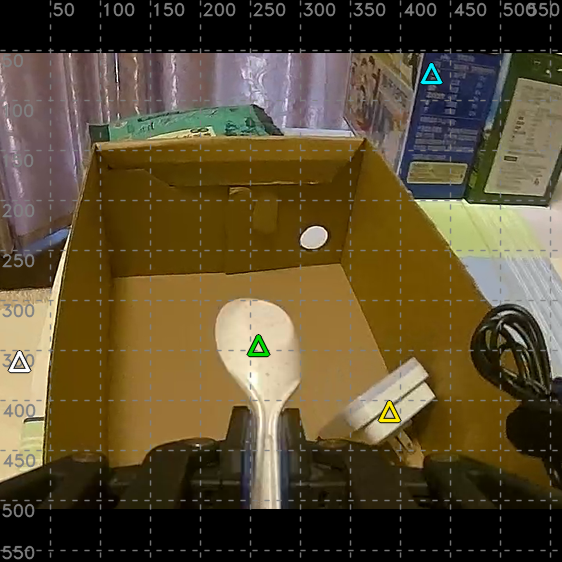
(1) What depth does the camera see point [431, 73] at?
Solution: 0.470 meters
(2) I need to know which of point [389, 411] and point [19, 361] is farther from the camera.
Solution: Point [19, 361]
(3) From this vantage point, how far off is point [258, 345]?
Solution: 0.173 meters
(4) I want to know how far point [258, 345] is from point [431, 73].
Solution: 0.405 meters
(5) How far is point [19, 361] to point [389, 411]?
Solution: 0.594 meters
